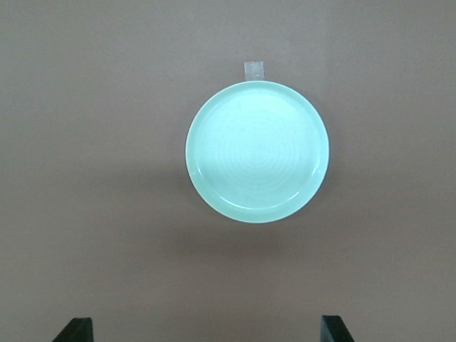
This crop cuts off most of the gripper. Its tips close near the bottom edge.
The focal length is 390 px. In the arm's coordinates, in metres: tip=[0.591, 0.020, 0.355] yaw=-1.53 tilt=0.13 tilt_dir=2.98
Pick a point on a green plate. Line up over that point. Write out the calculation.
Green plate: at (256, 153)
Spot straight below the gripper: (231, 168)
Error right in the image ≈ 0.033 m
Error up in the image ≈ 0.020 m
Image right, in the arm's axes = (cos(yaw), sin(yaw)) = (cos(-1.53), sin(-1.53)) = (0.041, -0.999)
Image up, in the arm's axes = (-sin(yaw), cos(yaw)) = (0.999, 0.041)
Move = error right · image right + error up · image up = 0.033 · (0.041, -0.999) + 0.020 · (0.999, 0.041) = (0.021, -0.032) m
Target = tip + move = (0.591, 0.020) + (0.021, -0.032) = (0.612, -0.012) m
Length of the move = √(0.021² + (-0.032)²) = 0.038 m
Lined up to begin with (within 0.02 m)? 0.038 ≥ 0.02, so no
